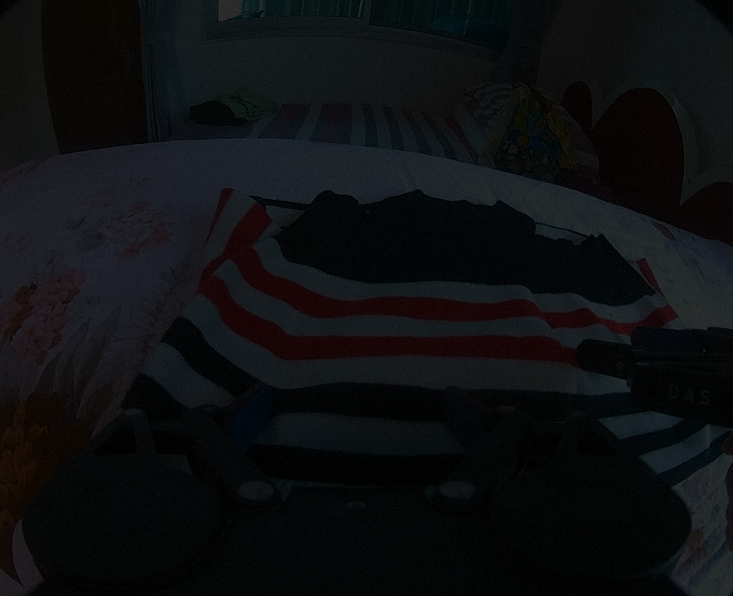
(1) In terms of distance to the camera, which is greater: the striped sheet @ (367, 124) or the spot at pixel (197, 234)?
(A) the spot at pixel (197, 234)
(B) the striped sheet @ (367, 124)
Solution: (B) the striped sheet @ (367, 124)
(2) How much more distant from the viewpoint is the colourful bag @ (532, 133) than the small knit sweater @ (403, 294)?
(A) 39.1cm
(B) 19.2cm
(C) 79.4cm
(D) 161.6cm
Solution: (C) 79.4cm
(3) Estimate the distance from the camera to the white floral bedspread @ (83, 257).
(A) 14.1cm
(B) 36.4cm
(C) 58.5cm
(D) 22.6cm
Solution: (D) 22.6cm
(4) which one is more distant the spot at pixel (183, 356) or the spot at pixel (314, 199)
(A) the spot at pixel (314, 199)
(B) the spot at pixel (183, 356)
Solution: (A) the spot at pixel (314, 199)
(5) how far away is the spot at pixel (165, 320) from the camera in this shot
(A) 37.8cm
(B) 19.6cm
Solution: (B) 19.6cm
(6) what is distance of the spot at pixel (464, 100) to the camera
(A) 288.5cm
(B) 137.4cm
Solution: (B) 137.4cm
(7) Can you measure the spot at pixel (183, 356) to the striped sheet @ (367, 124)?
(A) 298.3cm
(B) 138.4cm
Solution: (B) 138.4cm
